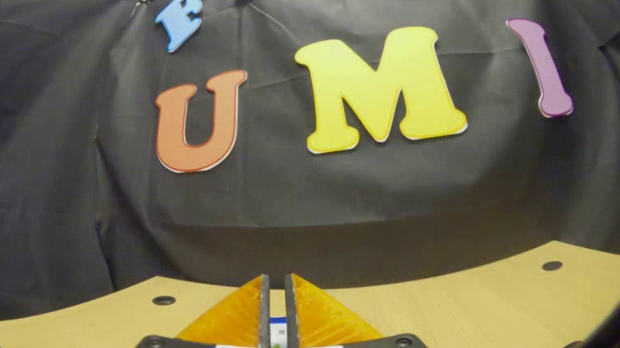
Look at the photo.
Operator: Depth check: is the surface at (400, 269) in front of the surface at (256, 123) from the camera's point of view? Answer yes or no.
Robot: yes
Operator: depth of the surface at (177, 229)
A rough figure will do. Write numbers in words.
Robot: sixty-five centimetres
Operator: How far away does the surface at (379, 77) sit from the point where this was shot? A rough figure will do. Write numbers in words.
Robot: fifty-six centimetres
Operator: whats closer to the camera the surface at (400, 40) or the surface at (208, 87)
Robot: the surface at (400, 40)
